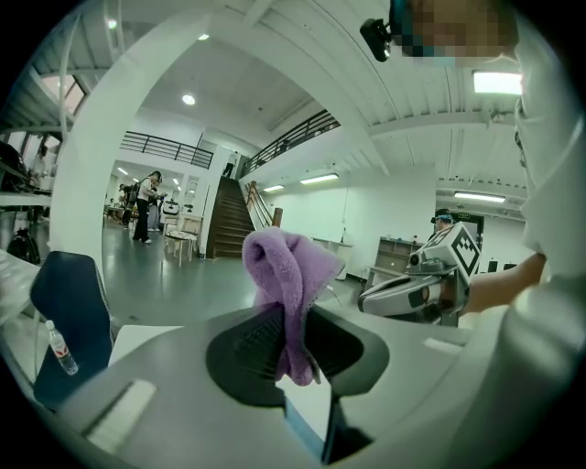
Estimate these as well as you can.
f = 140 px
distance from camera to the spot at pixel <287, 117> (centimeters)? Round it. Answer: 438 centimeters.
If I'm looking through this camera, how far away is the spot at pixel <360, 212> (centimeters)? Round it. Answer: 294 centimeters.
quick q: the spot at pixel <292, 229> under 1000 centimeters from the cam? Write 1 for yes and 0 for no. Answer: 1
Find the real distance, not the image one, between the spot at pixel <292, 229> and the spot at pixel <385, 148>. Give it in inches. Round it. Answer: 129 inches.
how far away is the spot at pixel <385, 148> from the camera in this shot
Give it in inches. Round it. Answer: 80 inches.
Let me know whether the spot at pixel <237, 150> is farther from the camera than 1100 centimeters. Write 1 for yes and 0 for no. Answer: 0
